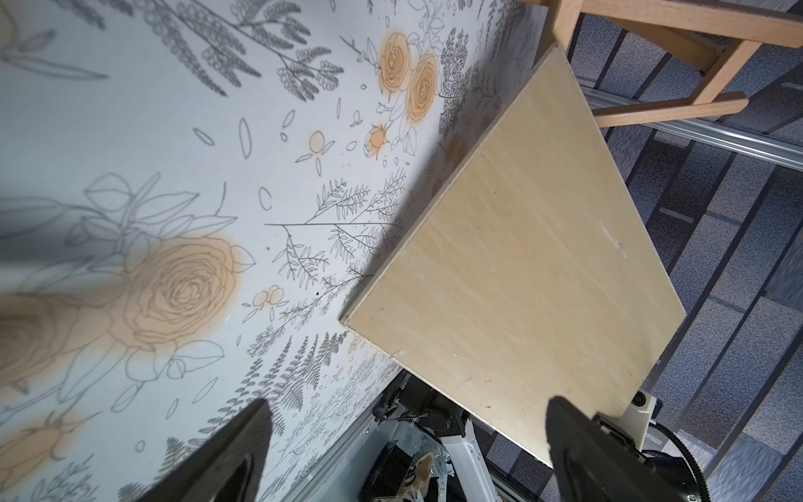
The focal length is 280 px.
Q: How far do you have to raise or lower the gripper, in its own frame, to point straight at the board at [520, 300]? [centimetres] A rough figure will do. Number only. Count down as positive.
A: 9
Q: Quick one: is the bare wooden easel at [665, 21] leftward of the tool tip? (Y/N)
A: N
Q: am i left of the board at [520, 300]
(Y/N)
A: Y
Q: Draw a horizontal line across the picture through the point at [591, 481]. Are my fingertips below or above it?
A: above
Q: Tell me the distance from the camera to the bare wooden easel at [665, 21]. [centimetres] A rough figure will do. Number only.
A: 26
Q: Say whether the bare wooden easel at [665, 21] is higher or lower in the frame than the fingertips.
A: higher
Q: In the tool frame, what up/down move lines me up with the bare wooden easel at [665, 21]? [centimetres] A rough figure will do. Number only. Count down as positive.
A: -15
